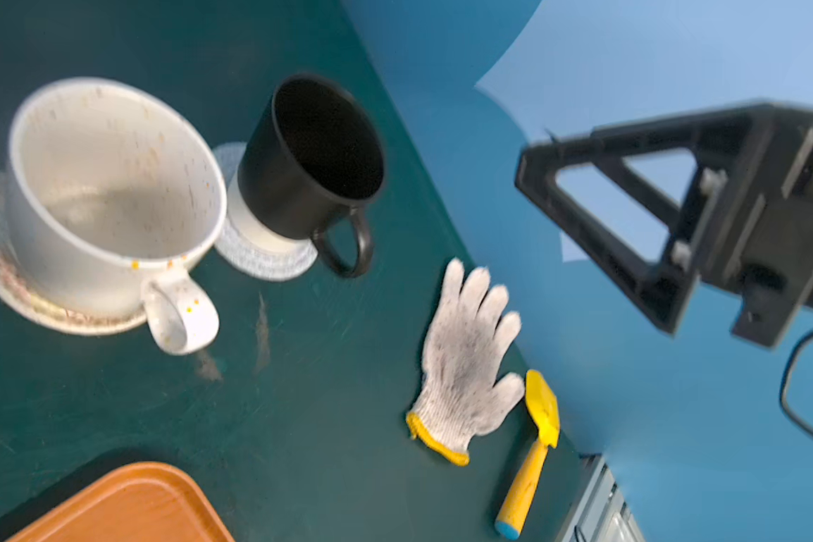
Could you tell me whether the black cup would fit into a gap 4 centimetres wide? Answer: no
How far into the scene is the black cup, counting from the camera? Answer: 35.3 centimetres
